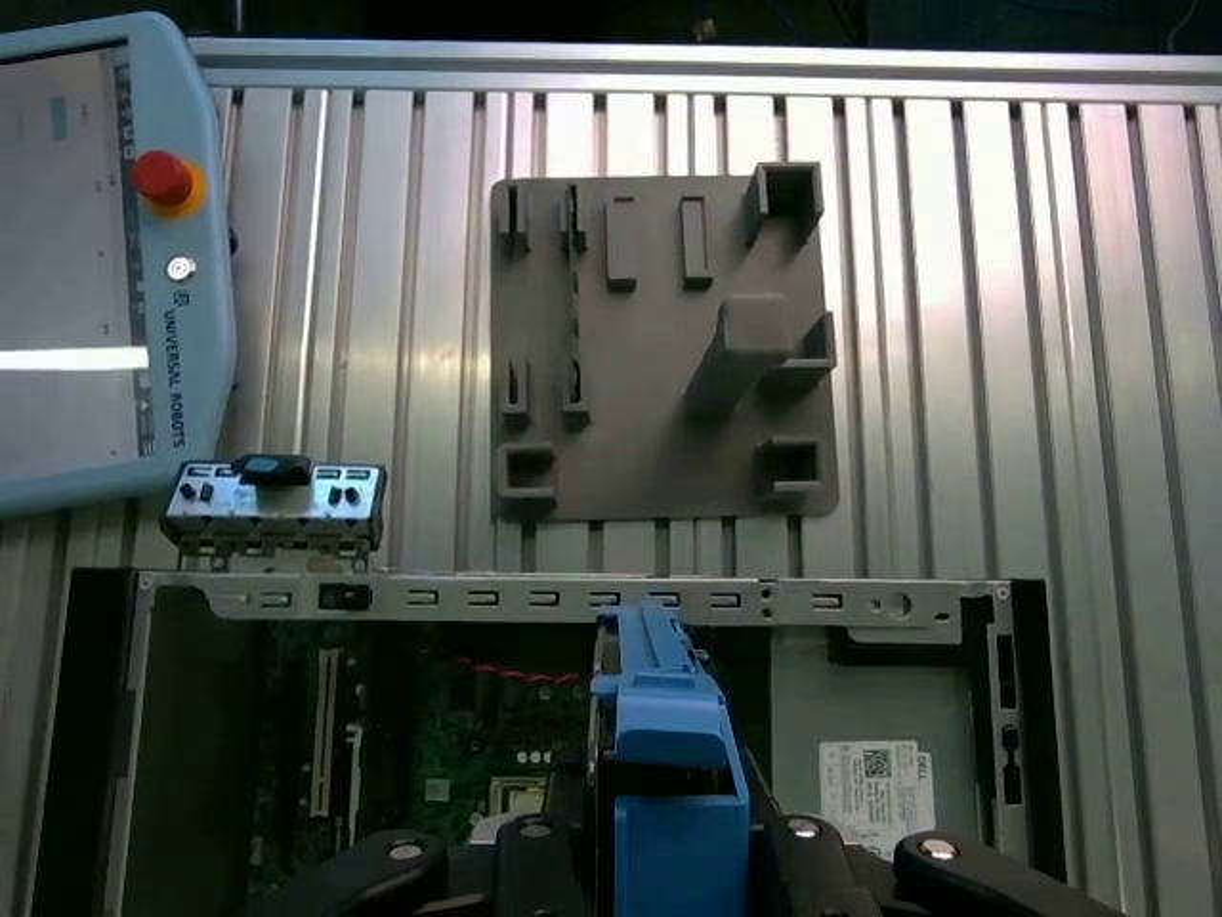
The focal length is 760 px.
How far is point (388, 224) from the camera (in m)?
0.48
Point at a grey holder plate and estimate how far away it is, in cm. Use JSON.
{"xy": [663, 342], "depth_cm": 46.1}
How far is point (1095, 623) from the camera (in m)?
0.45
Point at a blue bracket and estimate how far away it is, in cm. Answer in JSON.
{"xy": [680, 845], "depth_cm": 11.2}
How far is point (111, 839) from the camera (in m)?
0.26
